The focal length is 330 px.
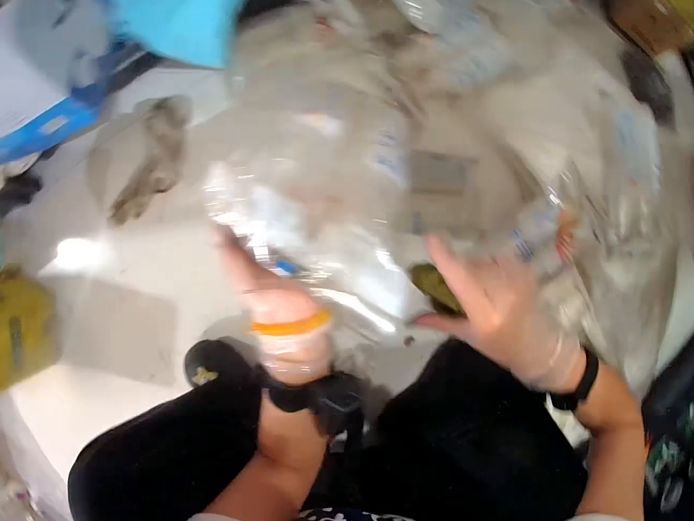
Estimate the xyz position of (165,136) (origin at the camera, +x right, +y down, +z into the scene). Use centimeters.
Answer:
(-33.9, -24.3, 51.9)

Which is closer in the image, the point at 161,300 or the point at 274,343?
the point at 274,343

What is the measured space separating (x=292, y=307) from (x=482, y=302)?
0.449 feet

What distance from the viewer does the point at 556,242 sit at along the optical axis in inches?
18.90

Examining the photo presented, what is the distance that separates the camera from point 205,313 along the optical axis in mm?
570

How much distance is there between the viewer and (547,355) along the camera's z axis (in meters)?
0.239

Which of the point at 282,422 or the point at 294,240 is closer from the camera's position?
the point at 294,240

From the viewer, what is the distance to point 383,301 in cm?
23.8

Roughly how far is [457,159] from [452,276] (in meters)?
0.358

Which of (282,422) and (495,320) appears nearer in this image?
(495,320)

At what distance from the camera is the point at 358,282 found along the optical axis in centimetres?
22.9

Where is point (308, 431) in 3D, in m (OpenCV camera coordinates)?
(-0.033, 0.163, 0.277)

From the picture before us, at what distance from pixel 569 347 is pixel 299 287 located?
250 millimetres

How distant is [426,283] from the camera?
266 millimetres

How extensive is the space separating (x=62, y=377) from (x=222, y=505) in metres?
0.659

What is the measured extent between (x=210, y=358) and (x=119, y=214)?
0.341 m

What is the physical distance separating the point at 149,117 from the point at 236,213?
49.1 cm

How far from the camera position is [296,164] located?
0.760ft

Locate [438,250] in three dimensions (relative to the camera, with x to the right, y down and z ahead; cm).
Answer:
(6.4, -0.7, 22.0)

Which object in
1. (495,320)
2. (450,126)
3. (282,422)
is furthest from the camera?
(450,126)

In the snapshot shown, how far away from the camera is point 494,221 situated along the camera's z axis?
496 mm

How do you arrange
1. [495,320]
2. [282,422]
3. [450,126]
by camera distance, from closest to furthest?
[495,320], [282,422], [450,126]

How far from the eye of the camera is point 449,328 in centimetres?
25.1
